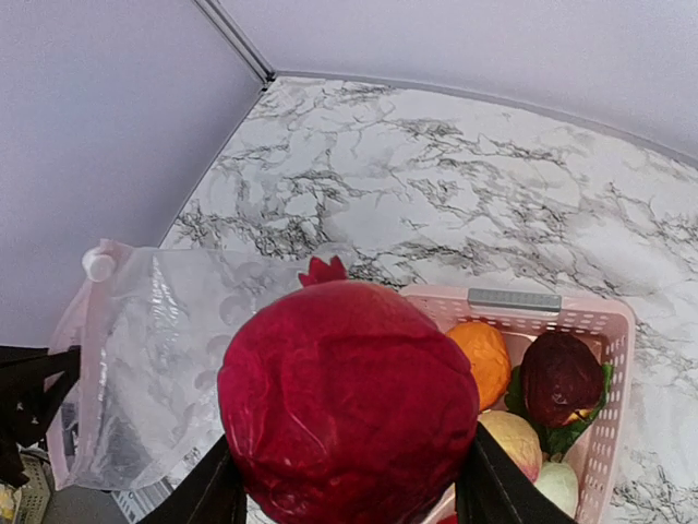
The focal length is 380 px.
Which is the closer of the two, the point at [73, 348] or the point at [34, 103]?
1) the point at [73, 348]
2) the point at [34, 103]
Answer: 1
